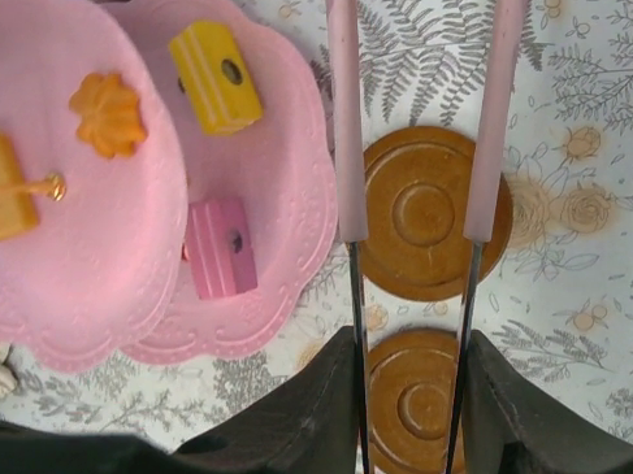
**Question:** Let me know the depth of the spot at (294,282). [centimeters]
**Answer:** 38.2 cm

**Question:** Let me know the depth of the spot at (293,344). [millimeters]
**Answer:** 404 mm

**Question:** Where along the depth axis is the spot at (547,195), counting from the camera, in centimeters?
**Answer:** 32.0 cm

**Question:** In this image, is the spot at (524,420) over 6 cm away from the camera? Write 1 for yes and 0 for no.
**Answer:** 1

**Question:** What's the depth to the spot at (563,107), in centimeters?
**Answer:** 31.3 cm

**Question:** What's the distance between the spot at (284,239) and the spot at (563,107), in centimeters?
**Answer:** 19.9 cm

